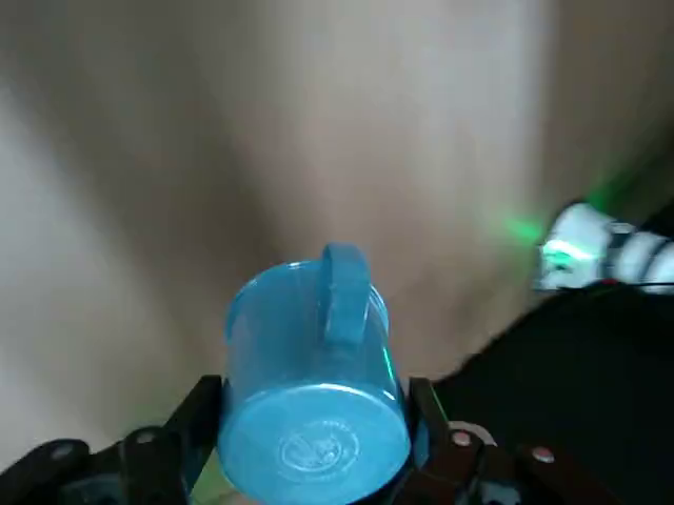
distance from camera to the spot at (457, 63), in metres? Round it.
Answer: 0.59 m
what depth is the spot at (187, 408) at
(in metres) Round it.
Answer: 0.12 m
Which sits in front relative to the camera, the spot at (50, 107) or the spot at (229, 334)?
Answer: The spot at (229, 334)
What's the range from the camera to the spot at (328, 372), in metres? Round it.
Answer: 0.12 m
The spot at (309, 92) is less than 0.3 m from camera, true? Return a boolean.
Answer: False
